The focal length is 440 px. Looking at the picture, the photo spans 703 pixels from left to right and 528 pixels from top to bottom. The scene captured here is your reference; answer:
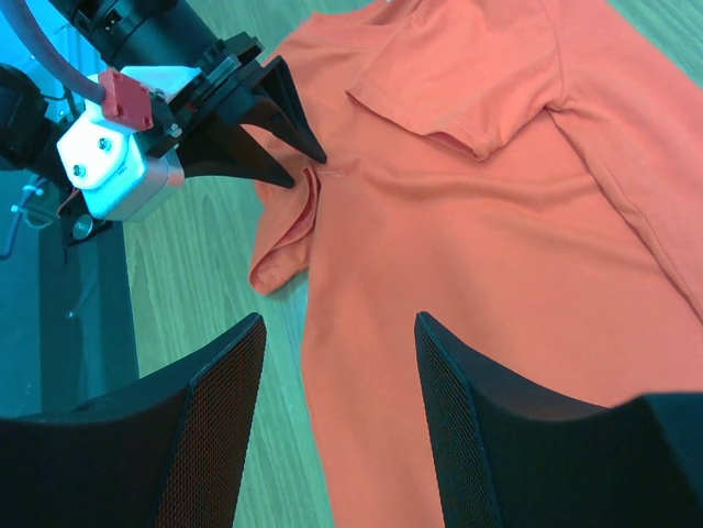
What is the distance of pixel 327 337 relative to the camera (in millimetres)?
350

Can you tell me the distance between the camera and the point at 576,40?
0.34 m

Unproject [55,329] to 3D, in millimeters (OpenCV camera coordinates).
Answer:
(-329, 68, 473)

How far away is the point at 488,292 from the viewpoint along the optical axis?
31.5 centimetres

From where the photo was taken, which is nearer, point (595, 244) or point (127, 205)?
point (127, 205)

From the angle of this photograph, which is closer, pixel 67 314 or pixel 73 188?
pixel 67 314

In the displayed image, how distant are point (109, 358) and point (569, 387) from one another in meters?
0.41

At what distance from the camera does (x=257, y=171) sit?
316 mm

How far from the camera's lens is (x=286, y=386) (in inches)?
13.96

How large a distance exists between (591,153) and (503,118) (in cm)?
7.0

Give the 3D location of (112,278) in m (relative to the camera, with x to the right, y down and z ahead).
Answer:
(-0.259, 0.012, 0.463)

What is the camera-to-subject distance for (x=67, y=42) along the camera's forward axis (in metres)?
0.64

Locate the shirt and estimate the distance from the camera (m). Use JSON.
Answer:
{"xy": [472, 219], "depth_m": 0.335}

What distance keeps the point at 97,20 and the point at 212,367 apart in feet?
0.75

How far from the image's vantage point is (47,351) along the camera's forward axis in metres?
0.47

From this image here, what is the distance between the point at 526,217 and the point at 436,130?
102mm

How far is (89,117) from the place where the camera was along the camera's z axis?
0.18 m

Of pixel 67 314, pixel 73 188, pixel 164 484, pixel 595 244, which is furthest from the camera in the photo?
pixel 73 188
